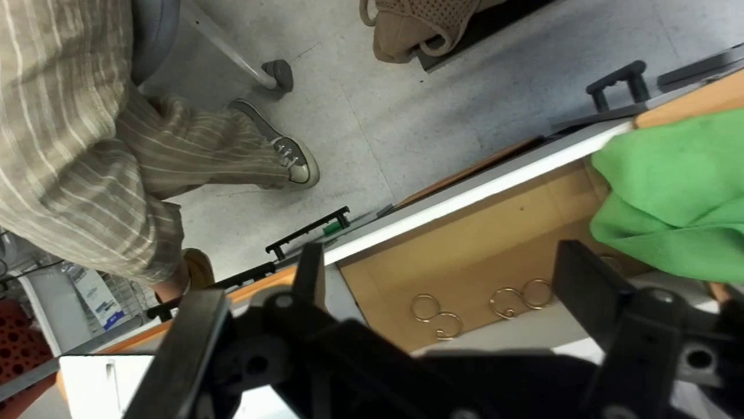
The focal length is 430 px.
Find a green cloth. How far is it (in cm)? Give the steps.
Pixel: (670, 216)
Endpoints: (667, 125), (667, 272)
Size in pixels = 272 - 125 = 147 px
True size ≈ 11.8 cm
Distance from the camera = focal length · true size / size in pixels = 430 · 11.8 / 147 = 34.5 cm
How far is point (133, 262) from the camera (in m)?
0.571
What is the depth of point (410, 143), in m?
0.993
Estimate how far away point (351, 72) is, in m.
1.019
